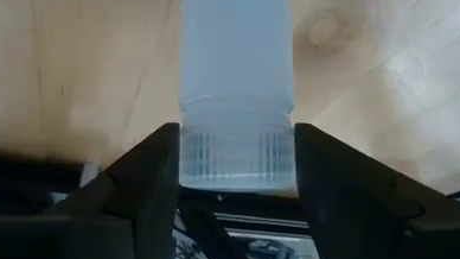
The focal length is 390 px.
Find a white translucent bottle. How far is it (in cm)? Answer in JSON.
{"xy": [232, 83], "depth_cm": 9.9}
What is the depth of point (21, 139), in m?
0.255
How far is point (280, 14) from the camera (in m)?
0.112
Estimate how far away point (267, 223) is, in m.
0.321
